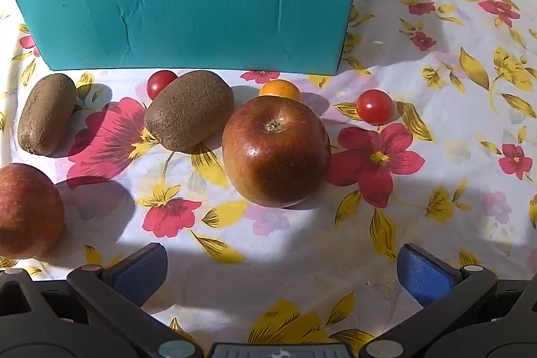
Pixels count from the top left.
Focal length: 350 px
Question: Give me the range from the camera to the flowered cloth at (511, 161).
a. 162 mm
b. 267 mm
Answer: b. 267 mm

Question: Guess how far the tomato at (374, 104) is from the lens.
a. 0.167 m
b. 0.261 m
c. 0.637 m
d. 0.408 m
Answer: b. 0.261 m

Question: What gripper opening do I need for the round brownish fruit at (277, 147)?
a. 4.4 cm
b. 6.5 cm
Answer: b. 6.5 cm

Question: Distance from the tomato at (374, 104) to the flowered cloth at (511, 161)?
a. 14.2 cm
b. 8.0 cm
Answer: a. 14.2 cm

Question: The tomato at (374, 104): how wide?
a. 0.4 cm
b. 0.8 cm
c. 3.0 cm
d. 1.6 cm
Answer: c. 3.0 cm

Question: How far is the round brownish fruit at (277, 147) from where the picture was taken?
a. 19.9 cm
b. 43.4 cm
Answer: a. 19.9 cm

